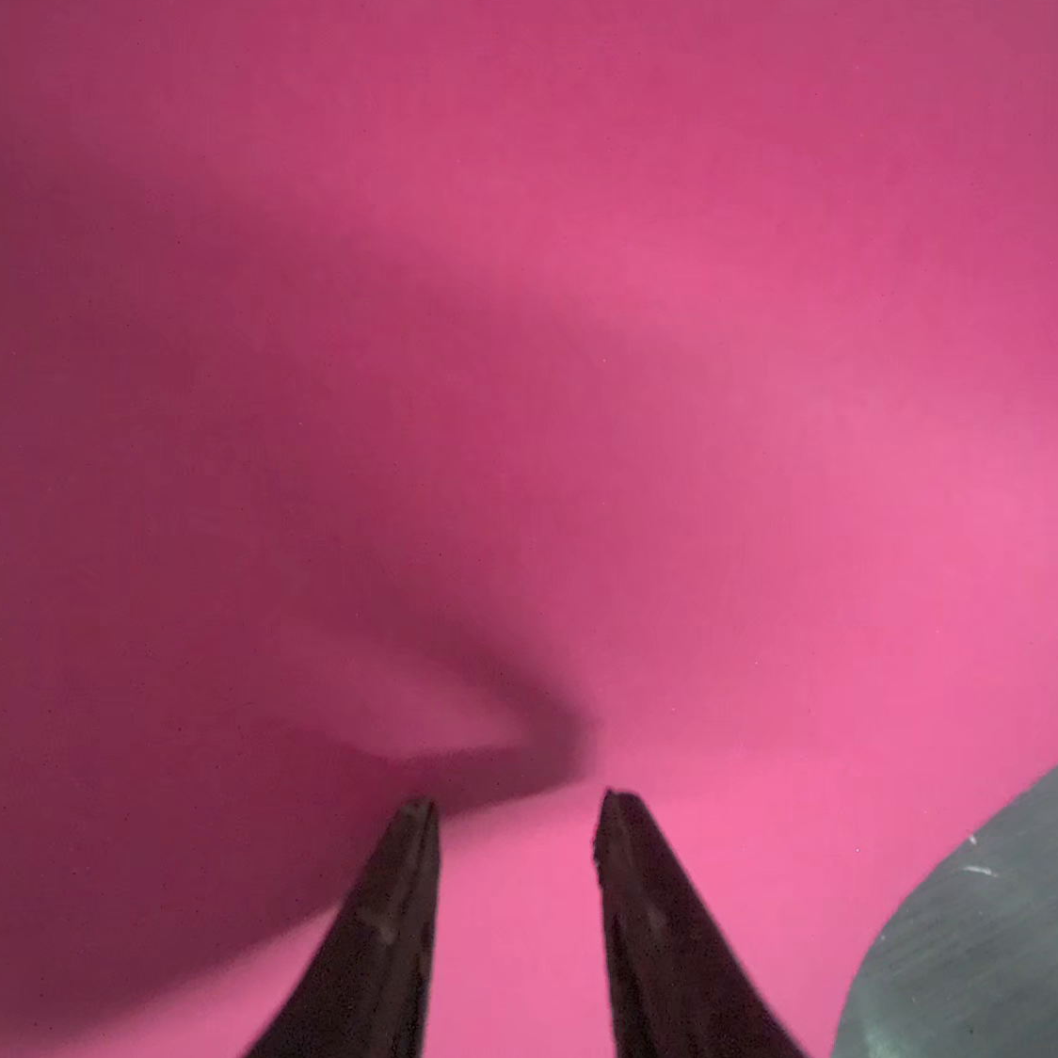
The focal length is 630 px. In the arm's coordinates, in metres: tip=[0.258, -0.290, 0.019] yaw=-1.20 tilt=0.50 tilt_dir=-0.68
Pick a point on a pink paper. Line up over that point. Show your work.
Pink paper: pixel (105, 484)
Spot straight below the gripper: (495, 818)
Error right in the image ≈ -0.046 m
Error up in the image ≈ 0.055 m
Image right, in the arm's axes = (cos(yaw), sin(yaw)) = (cos(-1.20), sin(-1.20)) = (0.362, -0.932)
Image up, in the arm's axes = (-sin(yaw), cos(yaw)) = (0.932, 0.362)
Move = error right · image right + error up · image up = -0.046 · (0.362, -0.932) + 0.055 · (0.932, 0.362) = (0.035, 0.063) m
New position = tip + move = (0.258, -0.290) + (0.035, 0.063) = (0.293, -0.227) m
Distance to move = √(0.035² + 0.063²) = 0.072 m
Lined up before the move (within 0.02 m)? 0.072 ≥ 0.02, so no
